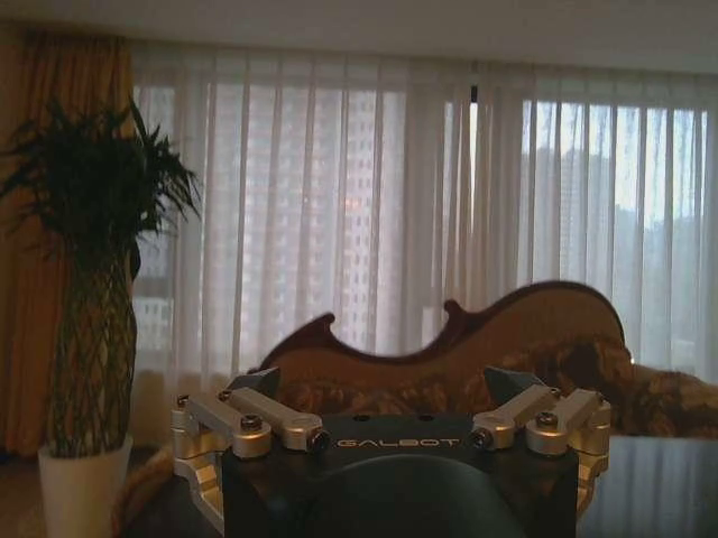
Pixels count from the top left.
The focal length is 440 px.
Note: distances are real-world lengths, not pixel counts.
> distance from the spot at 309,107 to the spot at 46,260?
Roughly 1638 millimetres
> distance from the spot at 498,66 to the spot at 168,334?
Roughly 2536 millimetres
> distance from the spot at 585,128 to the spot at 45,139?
Roughly 2802 millimetres
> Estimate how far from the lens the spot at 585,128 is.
Roughly 2693 millimetres
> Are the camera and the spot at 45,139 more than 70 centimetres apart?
Yes
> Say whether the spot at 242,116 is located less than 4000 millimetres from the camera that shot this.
Yes
